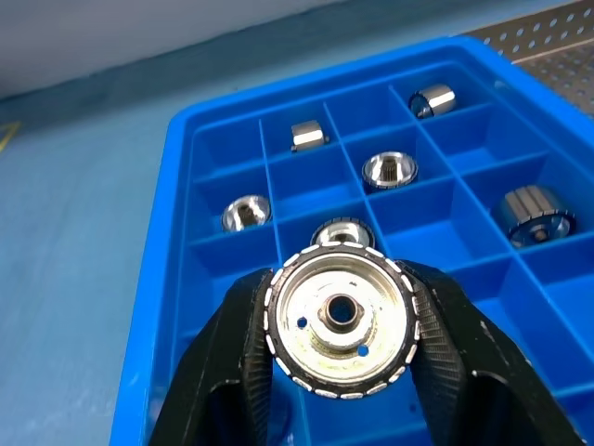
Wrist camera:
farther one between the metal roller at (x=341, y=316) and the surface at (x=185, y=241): the surface at (x=185, y=241)
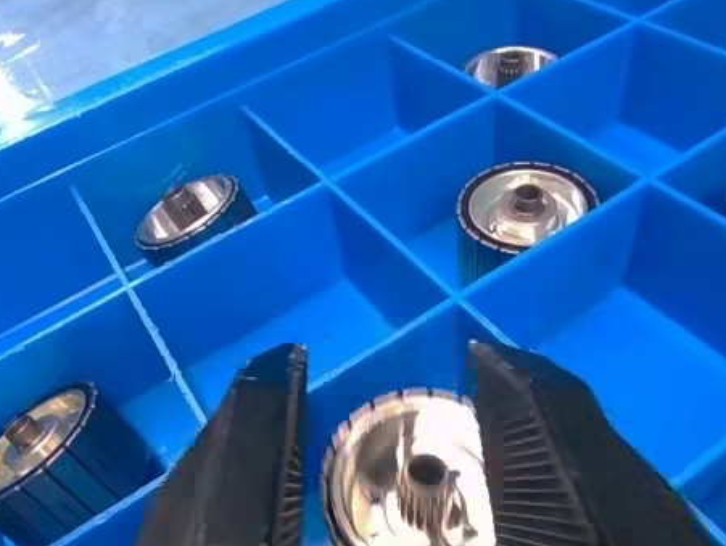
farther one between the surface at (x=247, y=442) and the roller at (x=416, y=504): the roller at (x=416, y=504)
